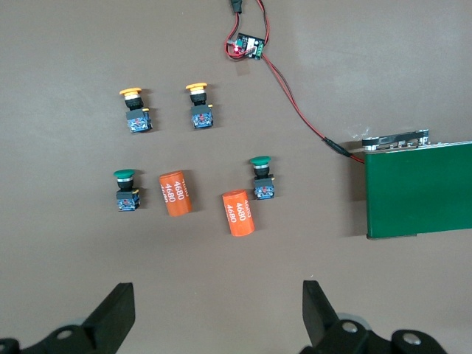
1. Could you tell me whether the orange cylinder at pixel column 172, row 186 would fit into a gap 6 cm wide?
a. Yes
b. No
a
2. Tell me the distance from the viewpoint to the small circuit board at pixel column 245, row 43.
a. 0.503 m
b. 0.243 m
a
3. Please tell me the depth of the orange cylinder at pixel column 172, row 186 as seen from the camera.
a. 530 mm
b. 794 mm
a
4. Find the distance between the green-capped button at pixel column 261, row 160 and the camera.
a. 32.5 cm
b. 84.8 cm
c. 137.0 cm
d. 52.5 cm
d
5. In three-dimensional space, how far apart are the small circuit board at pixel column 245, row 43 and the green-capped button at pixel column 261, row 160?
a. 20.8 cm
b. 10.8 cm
a
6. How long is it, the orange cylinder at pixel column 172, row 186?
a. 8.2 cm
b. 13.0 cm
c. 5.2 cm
a
